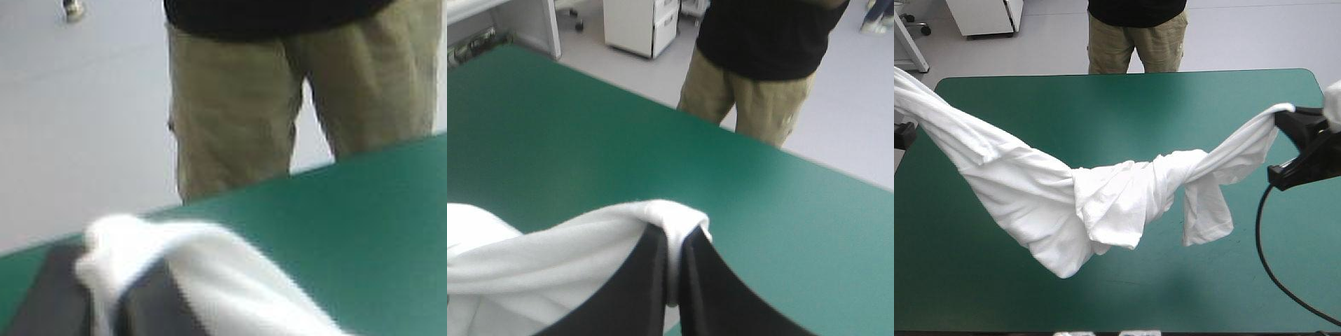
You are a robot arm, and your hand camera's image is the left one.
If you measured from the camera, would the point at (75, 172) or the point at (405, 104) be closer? The point at (405, 104).
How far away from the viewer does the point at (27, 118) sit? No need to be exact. Approx. 8 feet.
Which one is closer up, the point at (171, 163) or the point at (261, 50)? The point at (261, 50).
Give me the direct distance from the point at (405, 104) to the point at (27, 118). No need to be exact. Approx. 5 feet.
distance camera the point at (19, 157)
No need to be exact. Approx. 7 feet.
